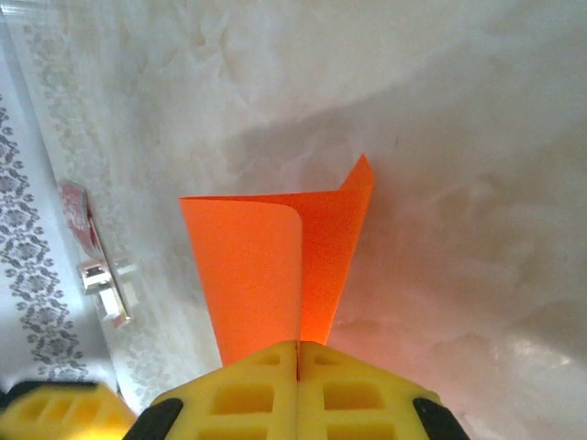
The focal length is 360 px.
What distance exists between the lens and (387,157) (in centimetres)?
10.6

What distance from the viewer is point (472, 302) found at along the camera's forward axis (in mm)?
97

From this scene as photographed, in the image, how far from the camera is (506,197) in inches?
3.33

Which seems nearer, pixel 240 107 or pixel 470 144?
pixel 470 144

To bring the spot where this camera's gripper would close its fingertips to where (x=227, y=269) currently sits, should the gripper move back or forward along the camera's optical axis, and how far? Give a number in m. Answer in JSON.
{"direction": "forward", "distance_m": 0.037}

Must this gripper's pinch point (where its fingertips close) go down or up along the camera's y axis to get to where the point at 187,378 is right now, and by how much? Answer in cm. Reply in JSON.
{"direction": "down", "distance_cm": 10.0}

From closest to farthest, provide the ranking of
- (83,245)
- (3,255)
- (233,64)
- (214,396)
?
(214,396)
(233,64)
(83,245)
(3,255)

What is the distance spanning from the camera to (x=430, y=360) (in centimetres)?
11.3

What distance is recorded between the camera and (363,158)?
112 millimetres

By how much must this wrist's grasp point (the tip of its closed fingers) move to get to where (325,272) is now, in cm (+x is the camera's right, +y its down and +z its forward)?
(1.0, -1.9, 2.5)

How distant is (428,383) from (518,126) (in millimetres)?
82

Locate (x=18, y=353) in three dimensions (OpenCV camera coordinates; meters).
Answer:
(-0.464, 0.219, 0.602)

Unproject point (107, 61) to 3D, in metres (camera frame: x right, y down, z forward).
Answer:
(-0.139, -0.121, 0.267)

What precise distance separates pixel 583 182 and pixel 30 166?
767 millimetres

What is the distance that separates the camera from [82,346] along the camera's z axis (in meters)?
0.66

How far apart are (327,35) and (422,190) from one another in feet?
0.18

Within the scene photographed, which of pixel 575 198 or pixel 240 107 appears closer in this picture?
pixel 575 198

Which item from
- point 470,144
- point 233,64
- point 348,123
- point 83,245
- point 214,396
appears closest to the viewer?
point 214,396

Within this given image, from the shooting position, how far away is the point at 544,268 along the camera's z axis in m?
0.08

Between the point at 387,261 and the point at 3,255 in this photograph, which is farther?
the point at 3,255

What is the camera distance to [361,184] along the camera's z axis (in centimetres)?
11.3

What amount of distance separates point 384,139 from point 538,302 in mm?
58

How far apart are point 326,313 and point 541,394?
2.57 inches

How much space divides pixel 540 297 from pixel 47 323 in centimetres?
75.0

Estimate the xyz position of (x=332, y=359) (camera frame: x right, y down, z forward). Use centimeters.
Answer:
(0.9, 3.0, 7.9)

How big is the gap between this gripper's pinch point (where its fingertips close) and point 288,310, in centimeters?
1.8

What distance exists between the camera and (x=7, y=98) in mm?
615
